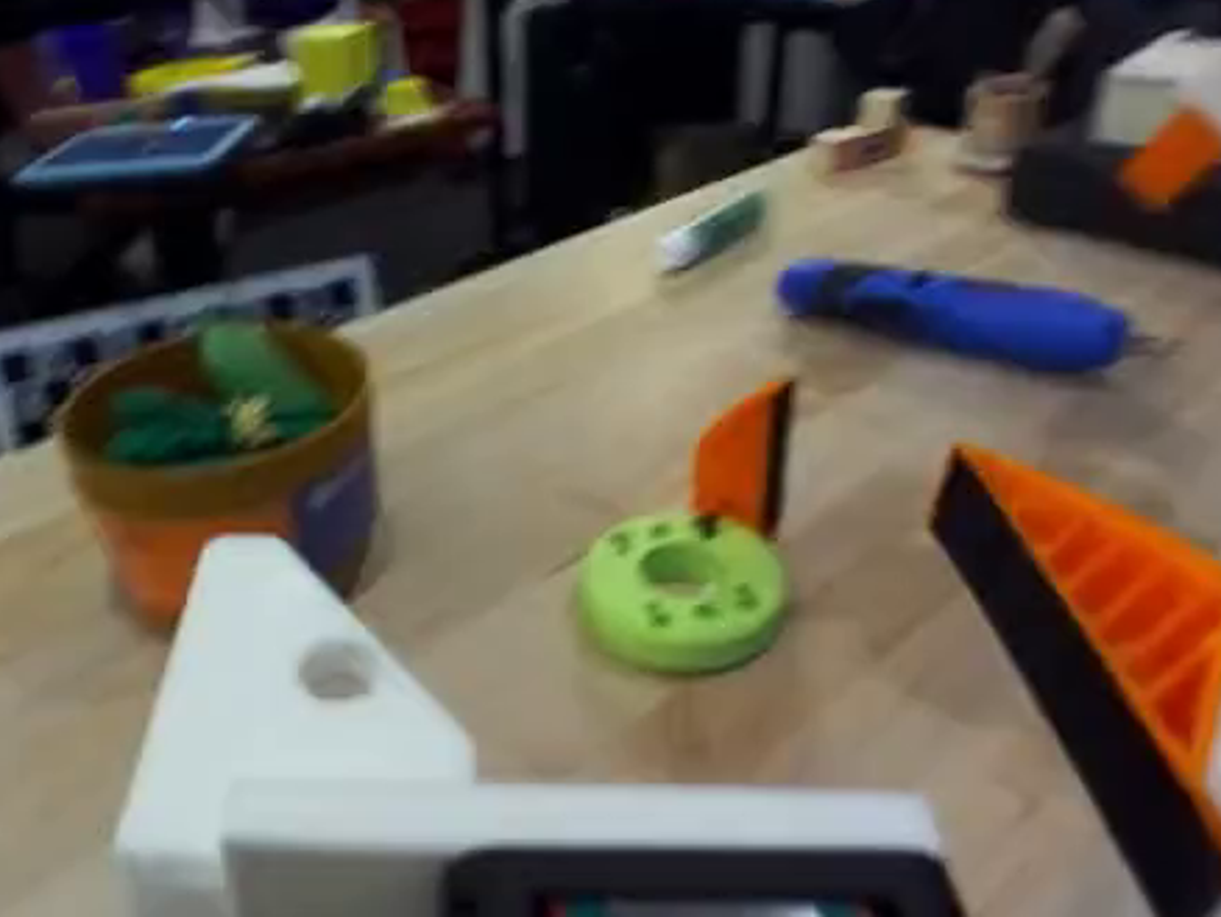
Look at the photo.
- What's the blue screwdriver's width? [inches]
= 1.7
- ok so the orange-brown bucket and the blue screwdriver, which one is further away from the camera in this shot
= blue screwdriver
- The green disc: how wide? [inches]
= 3.4
